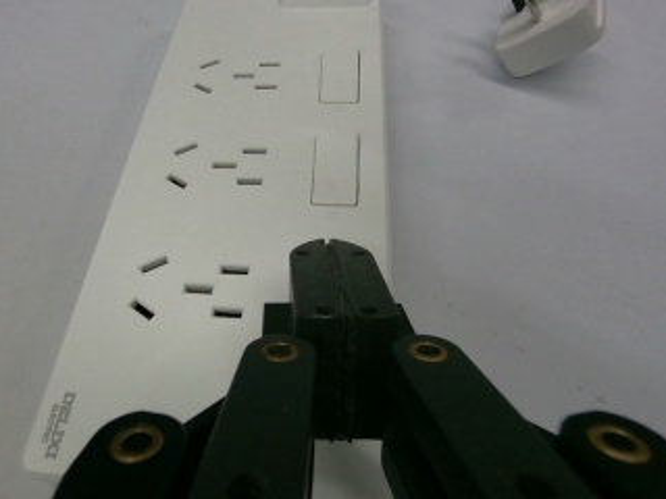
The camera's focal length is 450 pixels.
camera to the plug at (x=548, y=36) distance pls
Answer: 7.0 in
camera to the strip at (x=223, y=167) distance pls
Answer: 5.6 in
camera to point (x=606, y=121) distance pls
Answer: 7.3 in
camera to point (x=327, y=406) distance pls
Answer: 3.1 in
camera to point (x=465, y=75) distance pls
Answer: 7.9 in
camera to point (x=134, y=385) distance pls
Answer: 4.1 in
